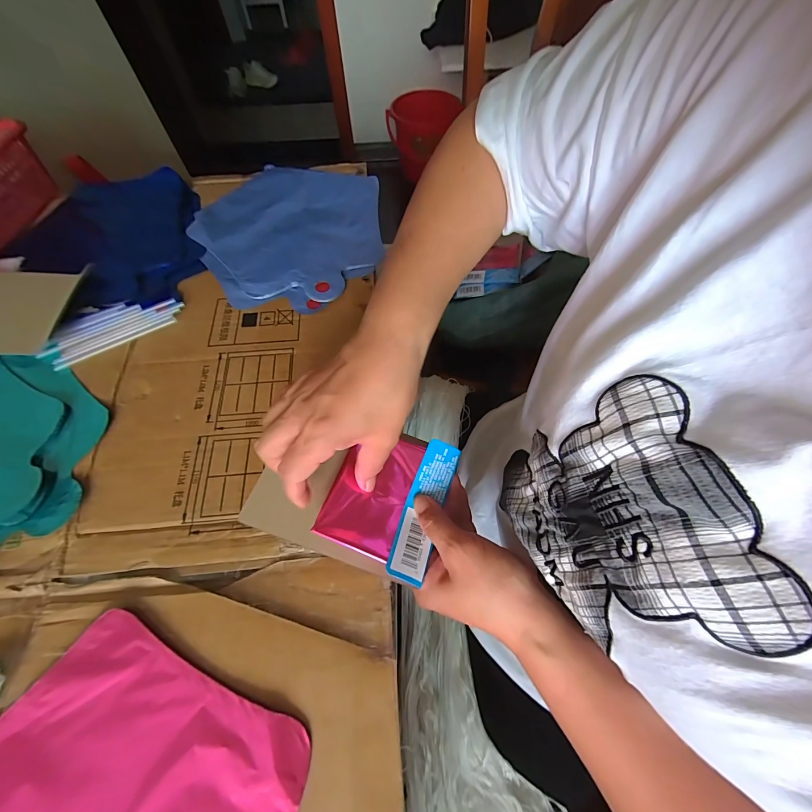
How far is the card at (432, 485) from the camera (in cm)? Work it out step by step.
Edges: (444, 441), (400, 582)
Real size ≈ 11.6 cm
Size in the image = √((444 − 400)² + (582 − 441)²) = 148 px
Focal length ≈ 360 px
Distance from the camera = focal length × real size ÷ size in the image = 360 × 11.6 ÷ 148 = 28.2 cm
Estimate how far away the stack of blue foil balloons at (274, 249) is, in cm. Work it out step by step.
Edges: (186, 233), (381, 233)
Real size ≈ 23.6 cm
Size in the image = 381 − 186 = 195 px
Distance from the camera = focal length × real size ÷ size in the image = 360 × 23.6 ÷ 195 = 43.6 cm
